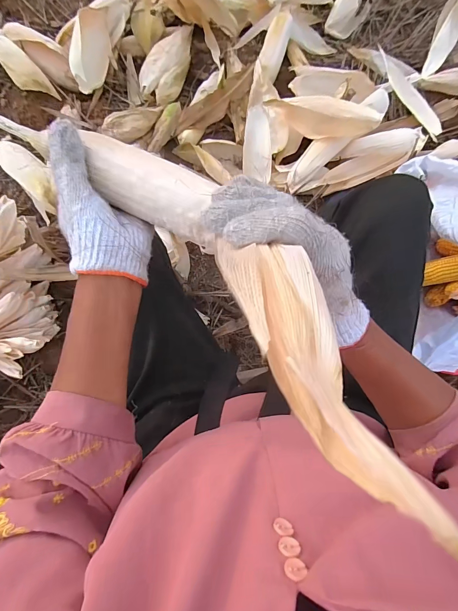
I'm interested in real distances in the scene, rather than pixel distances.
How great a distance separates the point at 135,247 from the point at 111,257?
0.023 metres

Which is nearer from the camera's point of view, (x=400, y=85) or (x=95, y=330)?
(x=95, y=330)

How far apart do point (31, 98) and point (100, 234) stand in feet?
2.725

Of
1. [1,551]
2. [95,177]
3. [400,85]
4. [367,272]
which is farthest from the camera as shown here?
[400,85]

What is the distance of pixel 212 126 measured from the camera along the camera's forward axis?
0.858 metres

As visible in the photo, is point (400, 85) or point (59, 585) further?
point (400, 85)

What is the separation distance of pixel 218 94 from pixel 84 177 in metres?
0.670

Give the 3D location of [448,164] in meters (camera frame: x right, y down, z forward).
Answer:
(0.424, -0.272, 0.629)

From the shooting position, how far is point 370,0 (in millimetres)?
1009

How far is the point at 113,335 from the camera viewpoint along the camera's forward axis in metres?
0.279

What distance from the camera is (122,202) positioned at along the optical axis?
29.0 cm

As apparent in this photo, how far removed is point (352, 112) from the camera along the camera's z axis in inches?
26.01

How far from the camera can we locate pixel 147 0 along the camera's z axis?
34.80 inches

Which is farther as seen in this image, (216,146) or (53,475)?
(216,146)

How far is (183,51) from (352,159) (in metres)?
0.516

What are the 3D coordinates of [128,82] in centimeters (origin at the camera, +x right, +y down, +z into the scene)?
(-26.7, -59.6, 86.8)

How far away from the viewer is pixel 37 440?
0.245 m

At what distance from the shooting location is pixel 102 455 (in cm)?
26.7

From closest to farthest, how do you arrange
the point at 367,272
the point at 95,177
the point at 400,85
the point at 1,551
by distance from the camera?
the point at 1,551 < the point at 95,177 < the point at 367,272 < the point at 400,85

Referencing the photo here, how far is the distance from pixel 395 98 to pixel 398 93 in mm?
13

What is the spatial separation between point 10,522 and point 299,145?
2.884ft

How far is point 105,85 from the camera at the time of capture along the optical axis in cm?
83.9

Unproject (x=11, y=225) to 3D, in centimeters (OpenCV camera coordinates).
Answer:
(-43.1, -15.9, 64.5)
